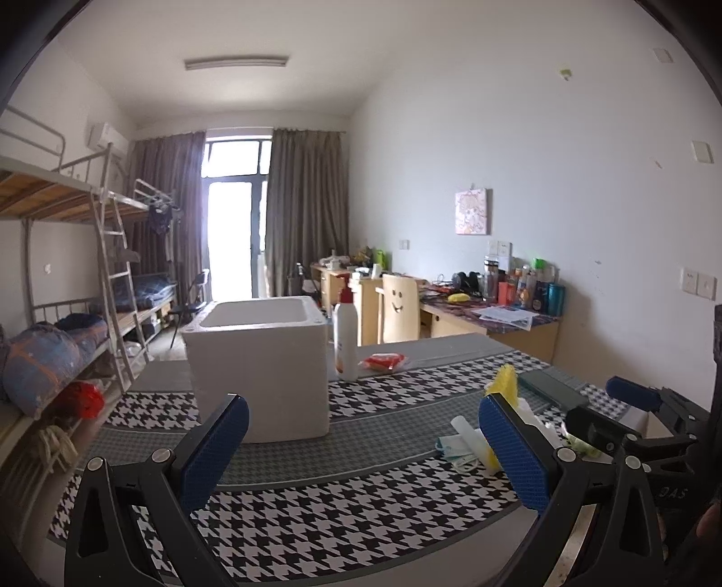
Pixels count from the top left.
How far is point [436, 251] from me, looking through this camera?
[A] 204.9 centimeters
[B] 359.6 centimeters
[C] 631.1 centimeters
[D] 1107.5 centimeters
[A]
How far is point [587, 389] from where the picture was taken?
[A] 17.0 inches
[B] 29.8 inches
[A]
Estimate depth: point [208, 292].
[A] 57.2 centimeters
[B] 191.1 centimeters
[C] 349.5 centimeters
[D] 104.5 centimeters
[C]
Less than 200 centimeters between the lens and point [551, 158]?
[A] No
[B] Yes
[B]
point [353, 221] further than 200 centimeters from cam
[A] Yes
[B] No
[A]
